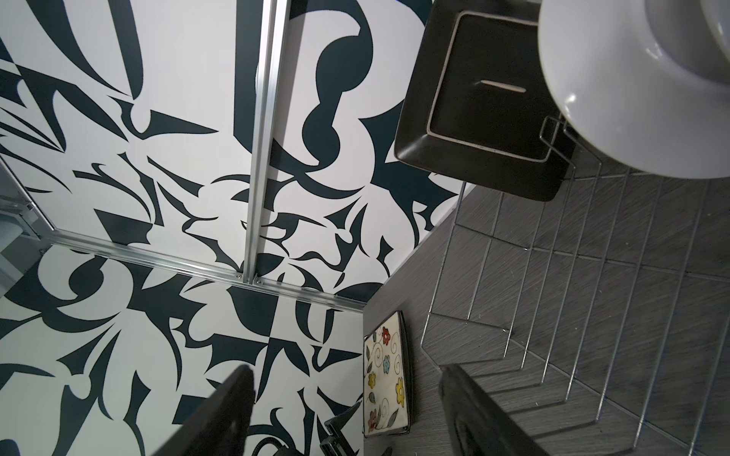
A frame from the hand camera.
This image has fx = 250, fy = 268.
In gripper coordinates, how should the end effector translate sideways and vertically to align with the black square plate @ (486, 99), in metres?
It's 0.163 m right and 0.083 m up.

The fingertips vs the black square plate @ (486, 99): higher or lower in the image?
In the image, the fingertips appear lower than the black square plate @ (486, 99).

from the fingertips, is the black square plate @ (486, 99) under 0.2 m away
no

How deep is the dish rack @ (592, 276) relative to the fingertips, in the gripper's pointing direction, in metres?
0.158 m in the pointing direction.

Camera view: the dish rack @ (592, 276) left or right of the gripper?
Hmm, right.

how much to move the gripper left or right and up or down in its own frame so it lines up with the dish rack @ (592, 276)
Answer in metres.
The gripper should go 0.264 m right and 0.075 m down.

